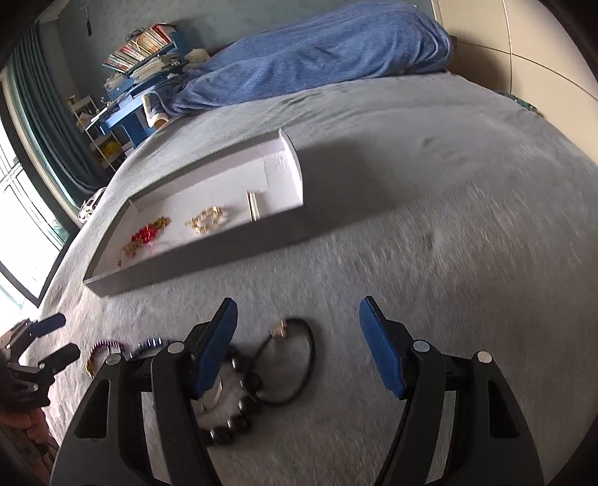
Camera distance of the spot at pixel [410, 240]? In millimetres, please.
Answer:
The camera is 166 mm from the spot at pixel [410, 240].
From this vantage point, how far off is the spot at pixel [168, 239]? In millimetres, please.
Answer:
255 mm, roughly.
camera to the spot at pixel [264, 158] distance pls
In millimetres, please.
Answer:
It's about 316 mm away.
